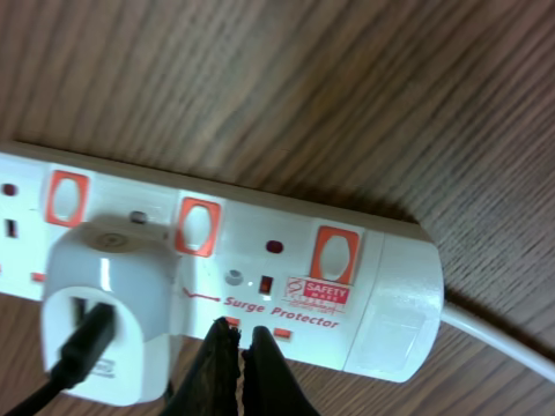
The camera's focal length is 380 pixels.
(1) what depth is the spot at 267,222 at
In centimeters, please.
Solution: about 14.5 centimeters
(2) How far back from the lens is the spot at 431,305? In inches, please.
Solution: about 5.9 inches
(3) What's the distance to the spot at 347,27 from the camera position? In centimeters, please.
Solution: about 13.8 centimeters
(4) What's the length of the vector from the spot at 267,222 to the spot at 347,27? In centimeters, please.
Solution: about 7.8 centimeters
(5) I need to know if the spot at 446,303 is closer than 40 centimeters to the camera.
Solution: yes
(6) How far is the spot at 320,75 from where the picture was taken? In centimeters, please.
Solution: about 14.5 centimeters
